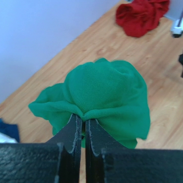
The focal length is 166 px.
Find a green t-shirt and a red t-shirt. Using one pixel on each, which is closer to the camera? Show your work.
Green t-shirt: at (107, 91), depth ≈ 12.9 cm
Red t-shirt: at (141, 15), depth ≈ 74.5 cm
Compare the depths: 12.9 < 74.5
Closer: green t-shirt
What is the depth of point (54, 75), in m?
0.722
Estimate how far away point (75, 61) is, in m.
0.743
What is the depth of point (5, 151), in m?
0.033
